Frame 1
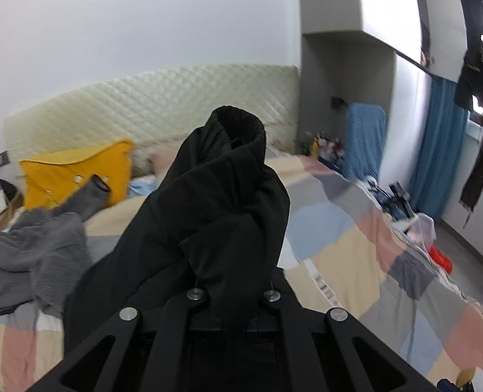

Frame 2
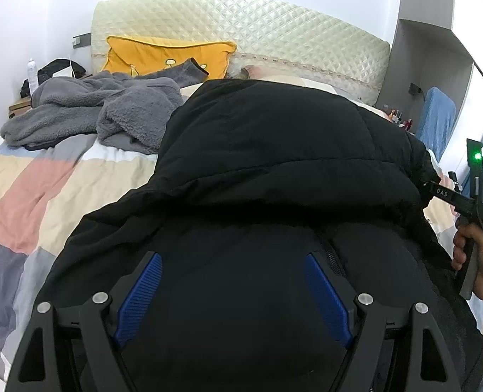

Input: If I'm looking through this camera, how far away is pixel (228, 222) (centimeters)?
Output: 22.3 centimetres
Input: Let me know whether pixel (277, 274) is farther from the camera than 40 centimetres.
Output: No
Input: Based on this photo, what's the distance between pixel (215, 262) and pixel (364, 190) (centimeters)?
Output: 17.7 centimetres
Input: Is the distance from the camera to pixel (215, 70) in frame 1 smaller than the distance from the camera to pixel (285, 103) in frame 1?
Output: Yes
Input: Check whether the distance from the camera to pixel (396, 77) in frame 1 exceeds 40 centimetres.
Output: Yes
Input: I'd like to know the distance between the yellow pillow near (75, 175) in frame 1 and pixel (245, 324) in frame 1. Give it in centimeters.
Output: 102.7 centimetres
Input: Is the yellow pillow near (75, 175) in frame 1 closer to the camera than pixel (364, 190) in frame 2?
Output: No
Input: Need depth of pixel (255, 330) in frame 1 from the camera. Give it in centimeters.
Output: 6.4 centimetres
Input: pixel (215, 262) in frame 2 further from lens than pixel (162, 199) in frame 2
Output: No
